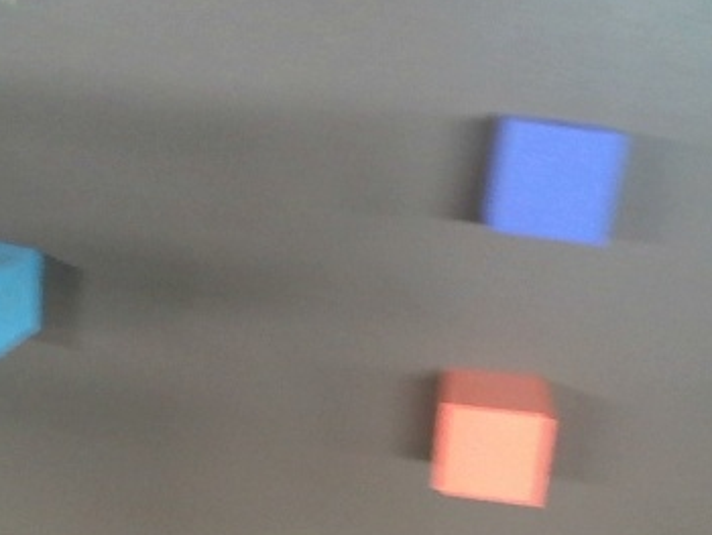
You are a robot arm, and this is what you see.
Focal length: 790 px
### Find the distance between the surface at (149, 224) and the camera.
20.5 in.

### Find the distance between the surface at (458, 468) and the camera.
18.7 in.

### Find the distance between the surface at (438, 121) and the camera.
18.9 in.

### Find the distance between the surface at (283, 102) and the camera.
19.2 in.

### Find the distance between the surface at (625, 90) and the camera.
18.1 in.

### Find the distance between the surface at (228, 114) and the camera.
19.5 in.

